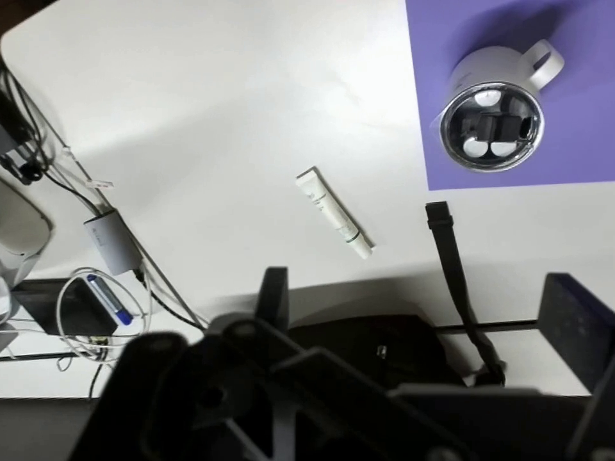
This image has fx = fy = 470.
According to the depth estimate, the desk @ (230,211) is 27 inches from the camera.
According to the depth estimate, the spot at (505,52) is 17 inches from the camera.
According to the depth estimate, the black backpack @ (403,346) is 25 inches from the camera.
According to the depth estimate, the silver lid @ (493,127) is 16 inches from the camera.
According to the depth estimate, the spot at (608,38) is 16 inches from the camera.
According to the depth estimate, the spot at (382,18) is 18 inches from the camera.
